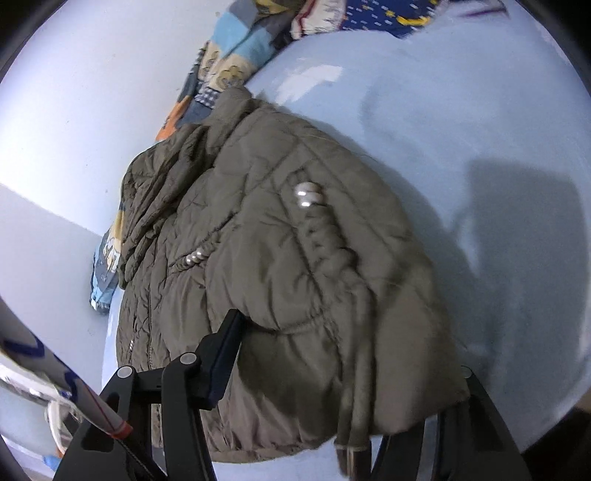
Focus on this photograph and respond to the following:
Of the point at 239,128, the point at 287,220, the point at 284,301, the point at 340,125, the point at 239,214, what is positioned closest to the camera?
the point at 284,301

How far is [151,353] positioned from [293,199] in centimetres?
23.7

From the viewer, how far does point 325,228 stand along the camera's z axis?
3.66 inches

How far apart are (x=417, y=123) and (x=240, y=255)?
14.4cm

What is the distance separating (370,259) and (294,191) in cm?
5.7

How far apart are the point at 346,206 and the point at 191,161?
0.855ft

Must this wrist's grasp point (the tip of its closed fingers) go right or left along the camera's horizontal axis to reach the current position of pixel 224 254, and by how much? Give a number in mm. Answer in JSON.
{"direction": "left", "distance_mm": 45}

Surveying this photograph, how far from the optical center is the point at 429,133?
0.110 m

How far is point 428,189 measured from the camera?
0.103 m

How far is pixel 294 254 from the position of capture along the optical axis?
9.9 centimetres

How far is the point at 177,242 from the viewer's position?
0.800ft

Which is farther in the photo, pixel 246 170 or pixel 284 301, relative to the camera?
pixel 246 170

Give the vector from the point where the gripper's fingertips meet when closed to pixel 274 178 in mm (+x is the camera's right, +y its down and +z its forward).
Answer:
(-12, -84, 6)

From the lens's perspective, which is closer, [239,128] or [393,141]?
[393,141]

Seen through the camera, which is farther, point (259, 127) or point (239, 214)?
point (259, 127)

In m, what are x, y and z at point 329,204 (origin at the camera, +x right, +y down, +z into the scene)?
(0.017, -0.024, 0.103)

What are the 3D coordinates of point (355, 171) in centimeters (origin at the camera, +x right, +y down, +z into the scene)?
(3.1, -4.1, 10.2)

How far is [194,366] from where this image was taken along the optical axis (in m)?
0.066

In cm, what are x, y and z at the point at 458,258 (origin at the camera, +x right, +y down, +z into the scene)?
(7.6, 0.2, 8.4)

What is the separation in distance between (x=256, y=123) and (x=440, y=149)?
6.68 inches

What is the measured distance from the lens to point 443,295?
0.084 m

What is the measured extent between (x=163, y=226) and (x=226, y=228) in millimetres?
231

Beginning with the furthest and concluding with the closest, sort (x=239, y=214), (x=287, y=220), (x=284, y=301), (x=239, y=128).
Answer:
(x=239, y=128) → (x=239, y=214) → (x=287, y=220) → (x=284, y=301)

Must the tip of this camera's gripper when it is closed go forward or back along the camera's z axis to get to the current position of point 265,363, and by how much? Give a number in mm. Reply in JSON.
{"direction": "back", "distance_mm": 42}

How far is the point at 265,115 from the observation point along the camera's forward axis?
0.196m

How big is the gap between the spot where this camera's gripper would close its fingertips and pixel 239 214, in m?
0.073

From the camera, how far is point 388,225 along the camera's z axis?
84 millimetres
